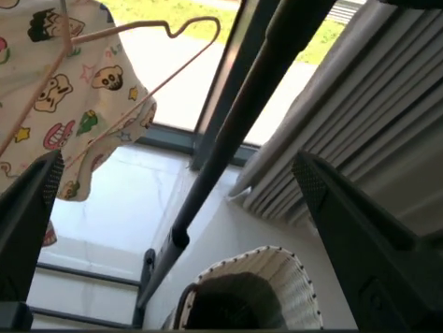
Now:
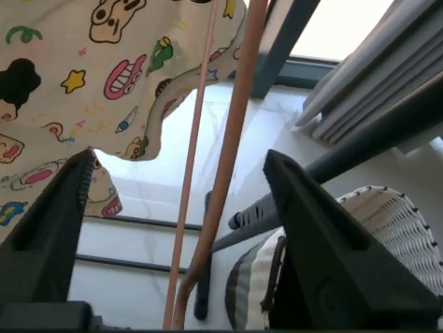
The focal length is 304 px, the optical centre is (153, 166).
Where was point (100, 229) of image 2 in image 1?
[42, 279]
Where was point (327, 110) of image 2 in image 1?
[254, 184]
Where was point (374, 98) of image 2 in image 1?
[285, 178]
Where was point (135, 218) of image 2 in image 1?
[75, 270]
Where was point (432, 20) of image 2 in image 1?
[314, 123]
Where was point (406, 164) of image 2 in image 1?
[317, 236]
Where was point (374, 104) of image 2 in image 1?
[285, 182]
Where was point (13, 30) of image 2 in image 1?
out of view
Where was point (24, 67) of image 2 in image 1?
out of view
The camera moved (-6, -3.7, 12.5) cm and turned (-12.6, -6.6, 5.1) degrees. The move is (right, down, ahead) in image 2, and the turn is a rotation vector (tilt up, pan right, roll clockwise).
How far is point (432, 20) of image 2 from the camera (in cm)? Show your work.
In image 1: (314, 123)
Lens distortion: too large to triangulate
Estimated depth ≈ 64.8 cm
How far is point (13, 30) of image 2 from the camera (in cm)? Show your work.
In image 1: out of view, so can't triangulate
Estimated depth ≈ 19.4 cm
